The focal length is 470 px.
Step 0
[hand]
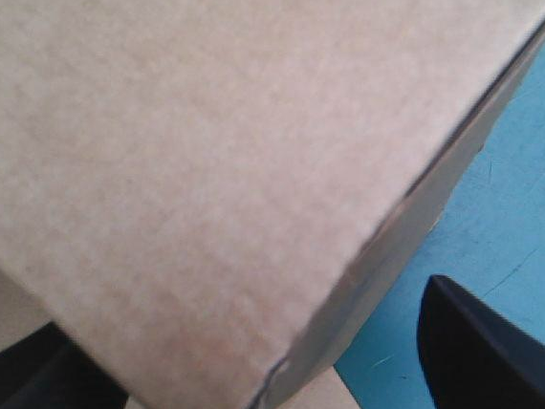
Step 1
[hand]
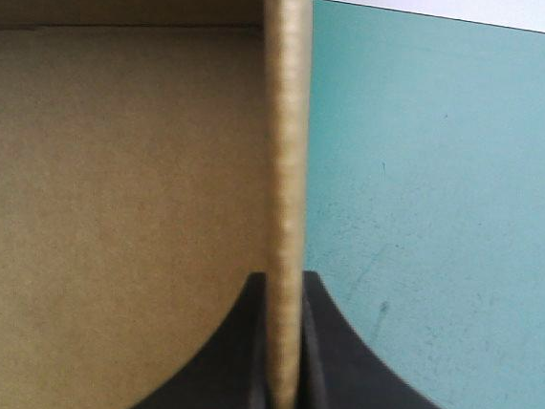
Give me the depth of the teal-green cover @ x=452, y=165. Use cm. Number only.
47.2
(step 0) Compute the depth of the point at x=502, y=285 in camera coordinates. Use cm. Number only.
25.3
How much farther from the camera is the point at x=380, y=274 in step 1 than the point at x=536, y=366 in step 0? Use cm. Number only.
35.7
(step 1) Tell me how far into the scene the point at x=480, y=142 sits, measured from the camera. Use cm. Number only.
47.8
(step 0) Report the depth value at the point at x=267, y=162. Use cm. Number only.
7.2
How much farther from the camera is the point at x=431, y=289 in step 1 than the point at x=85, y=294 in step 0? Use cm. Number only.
35.5
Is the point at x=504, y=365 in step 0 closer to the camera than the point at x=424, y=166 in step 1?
yes
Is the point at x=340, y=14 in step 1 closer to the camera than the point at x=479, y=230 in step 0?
no
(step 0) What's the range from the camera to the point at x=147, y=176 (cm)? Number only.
7.3
